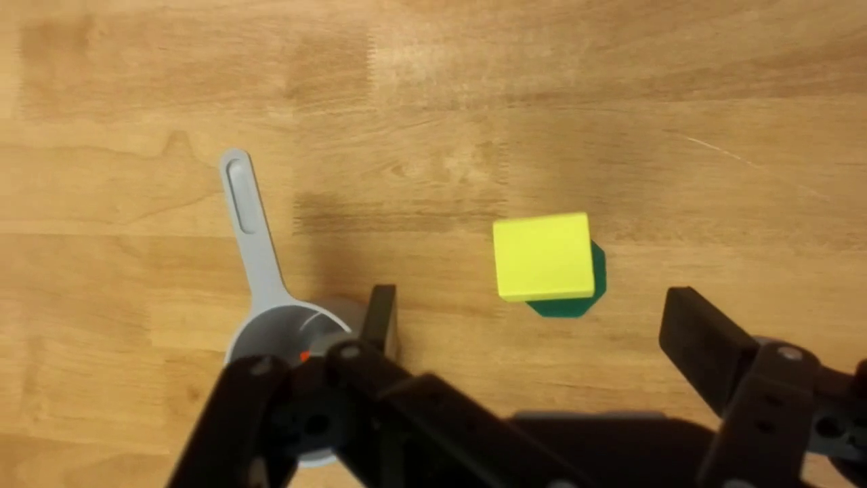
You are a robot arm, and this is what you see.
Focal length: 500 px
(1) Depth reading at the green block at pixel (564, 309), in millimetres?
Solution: roughly 204 millimetres
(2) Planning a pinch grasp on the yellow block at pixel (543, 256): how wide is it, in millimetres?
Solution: roughly 33 millimetres
